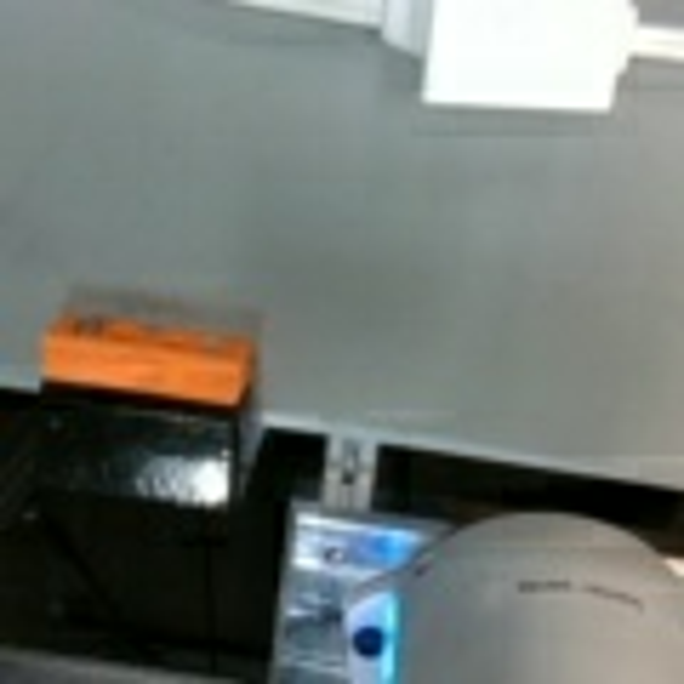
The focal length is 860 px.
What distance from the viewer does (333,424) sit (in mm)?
265

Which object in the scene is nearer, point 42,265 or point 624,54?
point 624,54

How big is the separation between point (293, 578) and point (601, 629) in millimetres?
151

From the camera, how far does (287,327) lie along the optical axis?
0.252 meters

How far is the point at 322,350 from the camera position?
0.254 m

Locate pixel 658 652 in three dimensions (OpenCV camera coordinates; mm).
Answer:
(107, 105, 323)

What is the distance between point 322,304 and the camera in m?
0.248

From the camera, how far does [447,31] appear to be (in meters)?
0.190

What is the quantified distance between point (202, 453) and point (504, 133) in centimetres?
12.3

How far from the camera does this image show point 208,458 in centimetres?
25.2

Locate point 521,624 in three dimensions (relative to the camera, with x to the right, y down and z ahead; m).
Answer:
(0.059, 0.100, 0.340)

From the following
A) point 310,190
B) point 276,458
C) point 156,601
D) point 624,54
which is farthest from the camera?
point 156,601

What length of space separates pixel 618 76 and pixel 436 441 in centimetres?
11.4

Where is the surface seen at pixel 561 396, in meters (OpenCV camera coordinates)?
(0.056, 0.008, 0.252)

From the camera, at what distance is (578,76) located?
7.66 inches

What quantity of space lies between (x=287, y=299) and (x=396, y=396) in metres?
0.043

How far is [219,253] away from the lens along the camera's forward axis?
9.60 inches

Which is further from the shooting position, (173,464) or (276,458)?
(276,458)

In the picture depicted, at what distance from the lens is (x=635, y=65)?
215mm

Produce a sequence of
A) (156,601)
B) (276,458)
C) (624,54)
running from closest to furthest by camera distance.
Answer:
(624,54) < (276,458) < (156,601)

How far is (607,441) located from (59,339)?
0.527 feet

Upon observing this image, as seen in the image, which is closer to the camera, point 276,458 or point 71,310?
point 71,310

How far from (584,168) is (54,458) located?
17.1 cm
